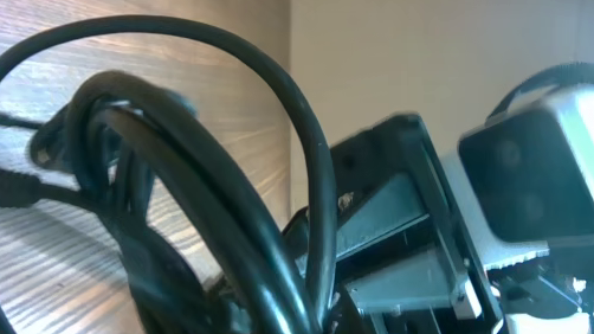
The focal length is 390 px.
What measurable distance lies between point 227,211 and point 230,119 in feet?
1.951

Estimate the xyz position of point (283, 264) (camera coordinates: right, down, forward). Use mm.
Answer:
(-2, 15, 60)

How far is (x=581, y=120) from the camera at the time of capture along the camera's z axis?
10.5 cm

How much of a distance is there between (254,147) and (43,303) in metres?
0.478

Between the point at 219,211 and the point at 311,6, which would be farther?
the point at 311,6

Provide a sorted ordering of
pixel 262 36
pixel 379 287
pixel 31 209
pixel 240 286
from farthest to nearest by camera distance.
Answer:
1. pixel 262 36
2. pixel 31 209
3. pixel 379 287
4. pixel 240 286

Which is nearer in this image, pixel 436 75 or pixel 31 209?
pixel 31 209

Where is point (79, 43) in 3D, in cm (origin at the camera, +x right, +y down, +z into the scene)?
(-18.9, -10.8, 34.1)

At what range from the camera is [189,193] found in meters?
0.063

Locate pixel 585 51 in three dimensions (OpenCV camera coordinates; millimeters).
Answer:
(622, -249, 792)

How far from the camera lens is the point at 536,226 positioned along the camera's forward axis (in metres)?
0.119

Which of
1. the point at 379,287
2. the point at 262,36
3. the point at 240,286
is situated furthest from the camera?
the point at 262,36

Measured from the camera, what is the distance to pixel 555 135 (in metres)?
0.108

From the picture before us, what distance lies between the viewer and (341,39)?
2.997ft

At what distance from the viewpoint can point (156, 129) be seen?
0.074 m

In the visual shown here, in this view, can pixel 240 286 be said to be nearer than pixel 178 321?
Yes

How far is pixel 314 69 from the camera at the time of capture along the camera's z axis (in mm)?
943

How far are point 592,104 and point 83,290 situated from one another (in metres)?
0.401

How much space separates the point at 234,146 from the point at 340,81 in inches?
14.93

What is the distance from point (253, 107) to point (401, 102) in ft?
1.228

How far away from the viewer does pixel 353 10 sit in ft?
2.937

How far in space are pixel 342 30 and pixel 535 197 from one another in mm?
860

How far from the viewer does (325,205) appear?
0.073 m
